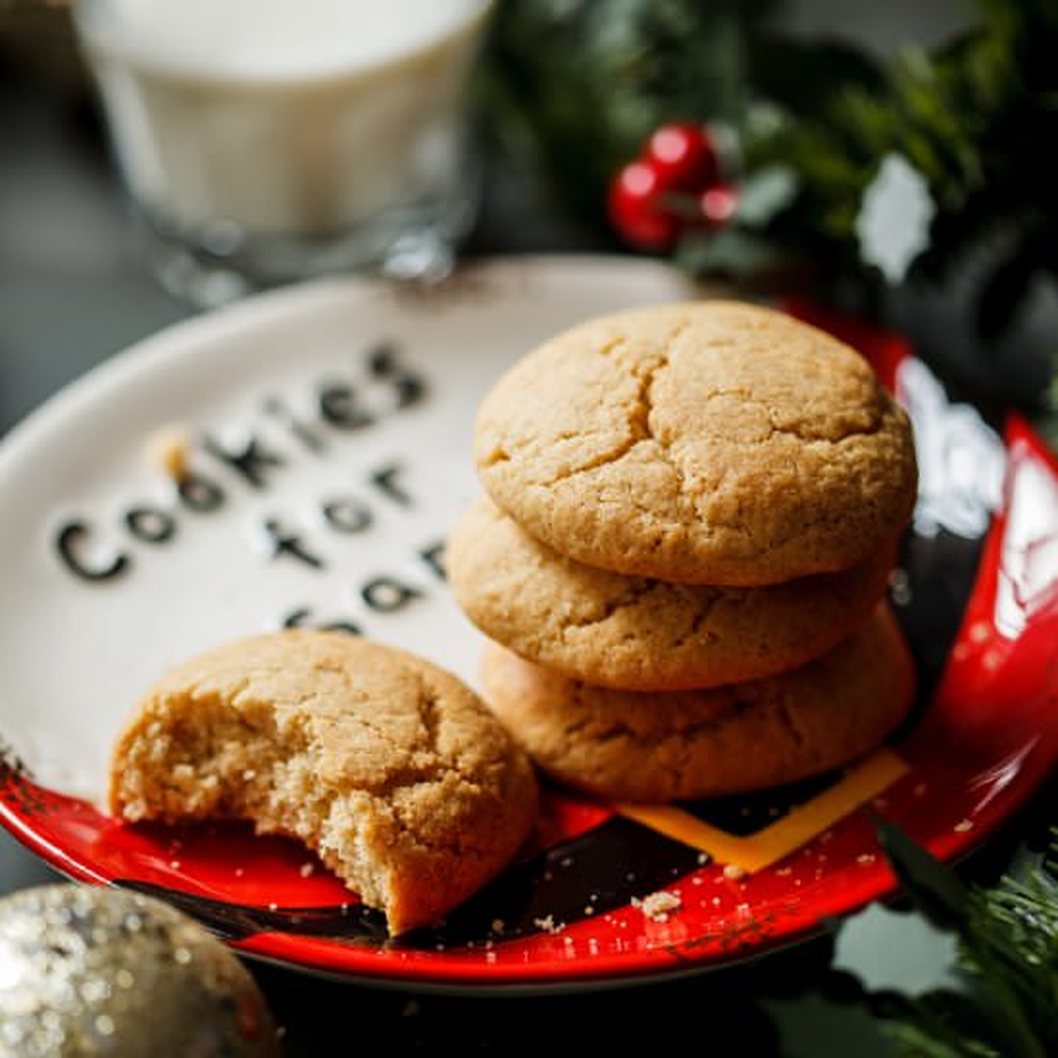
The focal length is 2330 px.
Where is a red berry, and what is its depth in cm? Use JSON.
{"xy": [641, 208], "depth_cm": 43.3}
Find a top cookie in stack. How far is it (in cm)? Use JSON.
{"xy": [683, 501], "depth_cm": 31.6}
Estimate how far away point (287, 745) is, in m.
0.325
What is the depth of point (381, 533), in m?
0.394
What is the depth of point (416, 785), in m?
0.318
